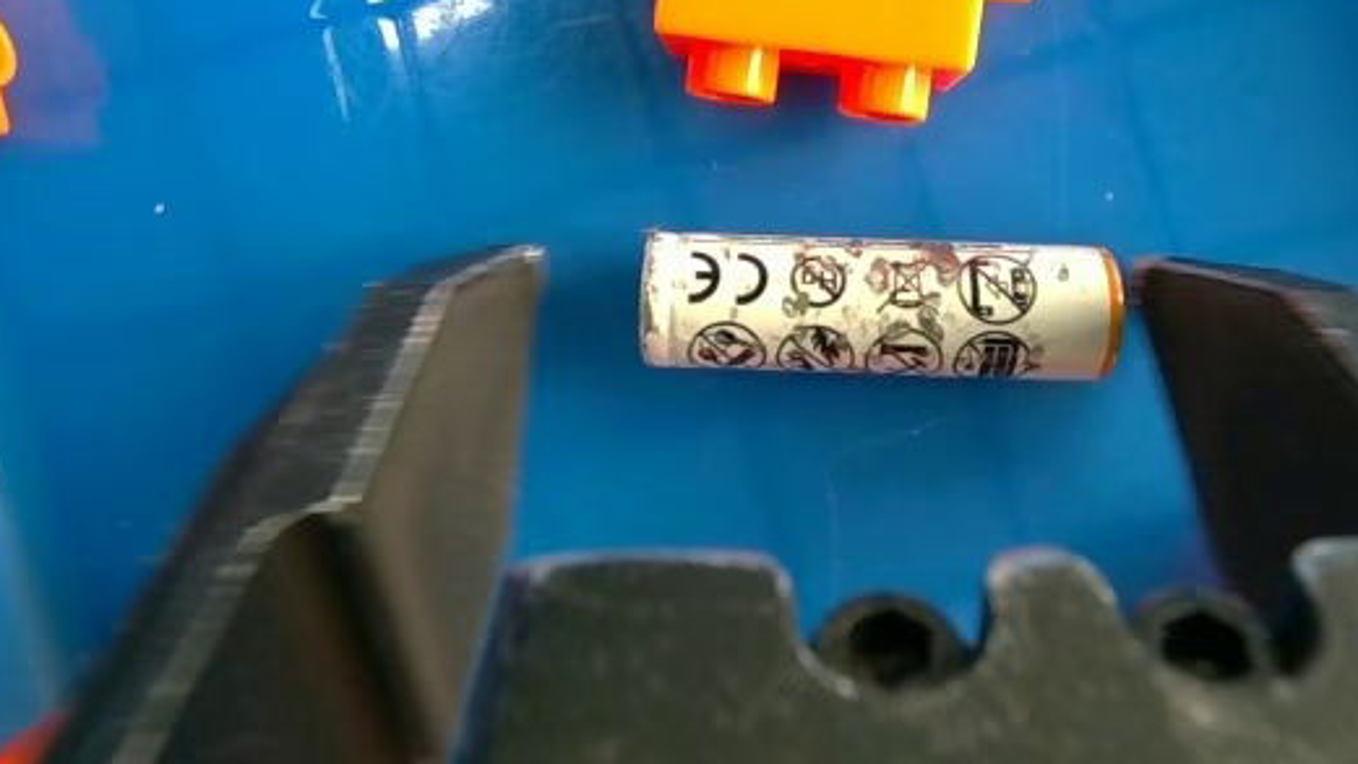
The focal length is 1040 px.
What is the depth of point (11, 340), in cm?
11.1
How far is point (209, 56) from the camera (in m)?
0.115
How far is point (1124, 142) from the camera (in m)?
0.114
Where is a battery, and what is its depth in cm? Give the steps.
Position in the image: (879, 311)
Endpoints: (639, 298), (1121, 315)
Apparent span = √((1121 - 639)² + (315 - 298)²) = 482 px
True span ≈ 4.7 cm
Depth = focal length · true span / apparent span = 1040 · 4.7 / 482 = 10.1 cm
